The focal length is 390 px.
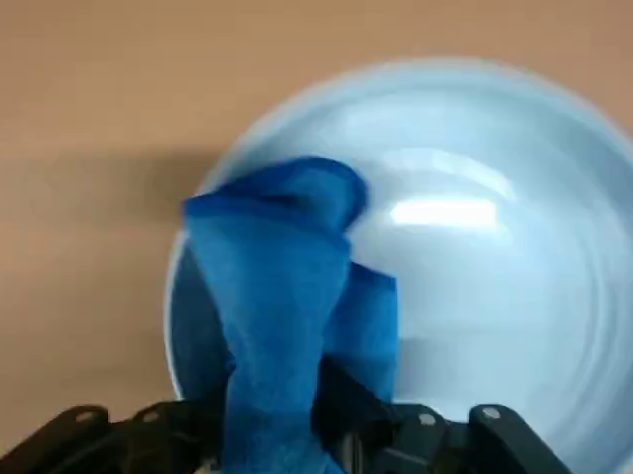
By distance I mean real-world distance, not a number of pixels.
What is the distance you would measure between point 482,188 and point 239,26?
0.386 ft

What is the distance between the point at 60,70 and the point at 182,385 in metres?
0.138

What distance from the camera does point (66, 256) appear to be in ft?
0.563

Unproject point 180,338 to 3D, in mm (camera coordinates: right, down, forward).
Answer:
(-52, 39, 149)

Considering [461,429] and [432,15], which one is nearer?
[461,429]

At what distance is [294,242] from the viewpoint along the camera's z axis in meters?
0.114

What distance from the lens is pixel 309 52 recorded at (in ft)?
0.512

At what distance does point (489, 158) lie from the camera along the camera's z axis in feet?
0.499

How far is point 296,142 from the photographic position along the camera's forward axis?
5.60 inches

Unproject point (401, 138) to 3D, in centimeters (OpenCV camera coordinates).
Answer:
(3.3, -3.8, 15.1)

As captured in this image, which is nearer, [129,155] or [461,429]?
[461,429]

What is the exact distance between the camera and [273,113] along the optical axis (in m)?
0.160

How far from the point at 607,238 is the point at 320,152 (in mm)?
118

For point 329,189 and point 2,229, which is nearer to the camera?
point 329,189

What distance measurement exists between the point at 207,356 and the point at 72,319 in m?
0.071

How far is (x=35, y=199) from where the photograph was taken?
6.63 inches

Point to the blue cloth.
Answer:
(280, 328)

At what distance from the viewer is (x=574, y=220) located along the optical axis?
0.503 feet

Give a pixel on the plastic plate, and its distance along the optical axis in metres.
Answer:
[497, 298], 0.163 metres
